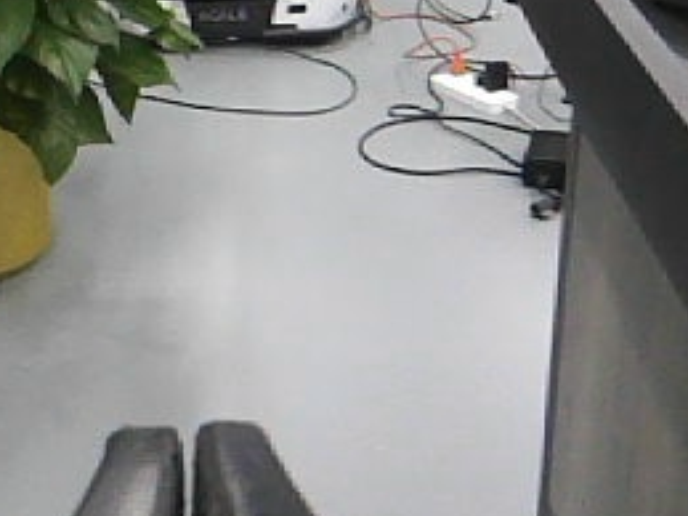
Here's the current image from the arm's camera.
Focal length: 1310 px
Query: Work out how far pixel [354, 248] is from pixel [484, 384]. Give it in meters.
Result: About 0.471 meters
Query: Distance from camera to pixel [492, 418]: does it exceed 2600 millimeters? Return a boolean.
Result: False
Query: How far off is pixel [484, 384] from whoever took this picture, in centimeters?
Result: About 195.6 centimeters
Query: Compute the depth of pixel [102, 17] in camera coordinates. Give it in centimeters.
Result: About 193.3 centimeters
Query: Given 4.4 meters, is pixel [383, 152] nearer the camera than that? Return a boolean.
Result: True
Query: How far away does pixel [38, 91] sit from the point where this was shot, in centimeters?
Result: About 195.6 centimeters
